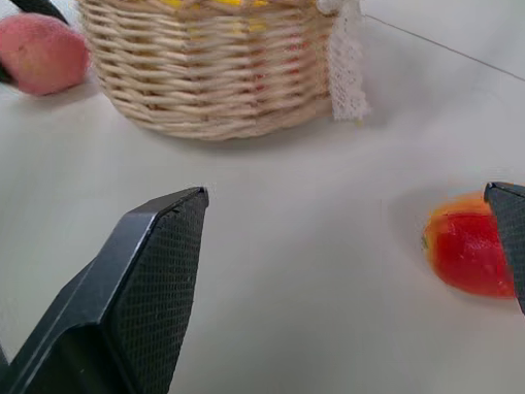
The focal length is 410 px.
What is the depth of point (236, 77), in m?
0.230
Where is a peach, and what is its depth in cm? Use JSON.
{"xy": [41, 53], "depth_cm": 28.9}
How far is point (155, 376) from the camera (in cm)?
6.7
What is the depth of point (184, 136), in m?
0.258
